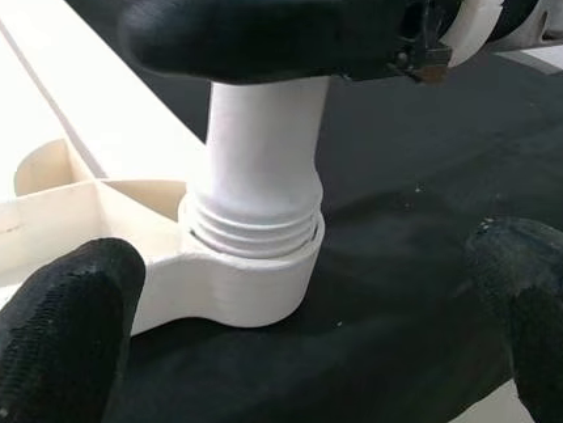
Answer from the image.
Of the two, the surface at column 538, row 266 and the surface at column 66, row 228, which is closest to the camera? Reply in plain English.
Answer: Pretty sure it's the surface at column 538, row 266.
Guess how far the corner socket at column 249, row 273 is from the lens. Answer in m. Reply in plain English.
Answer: About 0.205m.
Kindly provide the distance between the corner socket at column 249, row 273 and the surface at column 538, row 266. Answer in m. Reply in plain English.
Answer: approx 0.135m
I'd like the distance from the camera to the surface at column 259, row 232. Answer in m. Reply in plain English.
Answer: Depth: 0.205m.
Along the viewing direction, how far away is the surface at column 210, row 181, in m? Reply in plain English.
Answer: Maybe 0.202m.
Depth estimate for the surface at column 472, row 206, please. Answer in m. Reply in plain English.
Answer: I'd say 0.308m.
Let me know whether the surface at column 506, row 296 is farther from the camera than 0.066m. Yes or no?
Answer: Yes
